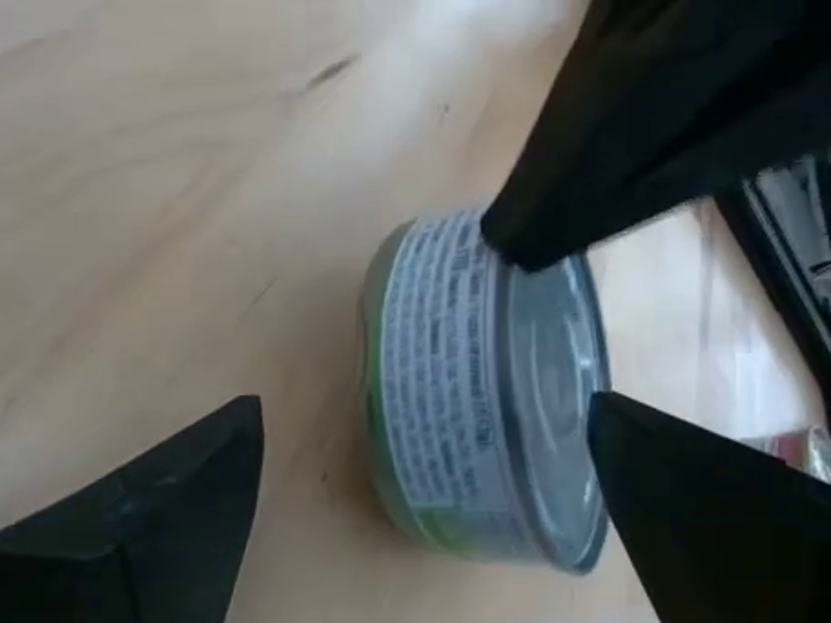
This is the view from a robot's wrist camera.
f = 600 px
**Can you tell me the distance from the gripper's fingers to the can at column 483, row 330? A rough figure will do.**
~0.02 meters.

